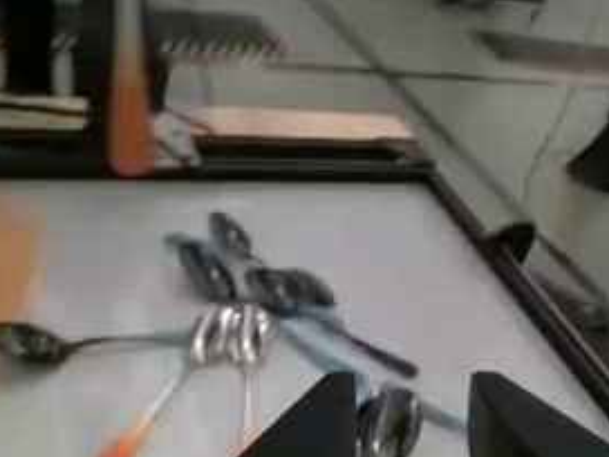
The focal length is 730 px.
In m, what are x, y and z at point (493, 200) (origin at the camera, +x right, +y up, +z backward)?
(0.733, 0.105, -2.779)

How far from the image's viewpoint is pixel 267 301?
2.120 feet

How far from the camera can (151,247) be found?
0.697 m

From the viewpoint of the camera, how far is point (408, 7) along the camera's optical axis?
4.713 m

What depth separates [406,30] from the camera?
14.103 feet

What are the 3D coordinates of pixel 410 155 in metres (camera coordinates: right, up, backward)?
(0.136, 0.091, -0.921)

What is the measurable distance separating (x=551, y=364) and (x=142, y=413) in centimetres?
37.2

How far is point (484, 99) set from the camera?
362.7cm

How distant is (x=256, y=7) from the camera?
412.5 centimetres

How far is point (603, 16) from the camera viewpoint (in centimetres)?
512.7

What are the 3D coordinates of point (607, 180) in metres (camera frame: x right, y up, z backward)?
(1.307, 0.206, -3.072)

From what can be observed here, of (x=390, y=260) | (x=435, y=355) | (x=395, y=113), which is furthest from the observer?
(x=395, y=113)

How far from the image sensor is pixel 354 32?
4.067 meters

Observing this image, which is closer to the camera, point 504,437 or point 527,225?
point 504,437

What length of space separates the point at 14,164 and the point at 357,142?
0.402m

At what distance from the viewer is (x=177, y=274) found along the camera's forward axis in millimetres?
668

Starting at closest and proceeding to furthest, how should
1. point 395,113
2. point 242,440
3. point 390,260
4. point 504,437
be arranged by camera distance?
1. point 504,437
2. point 242,440
3. point 390,260
4. point 395,113

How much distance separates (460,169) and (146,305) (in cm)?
246.2

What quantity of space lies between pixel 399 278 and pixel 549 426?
65.3 centimetres

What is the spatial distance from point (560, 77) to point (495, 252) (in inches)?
144.41

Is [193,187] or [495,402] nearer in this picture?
[495,402]

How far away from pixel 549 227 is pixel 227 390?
7.693 ft

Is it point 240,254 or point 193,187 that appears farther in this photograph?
point 193,187
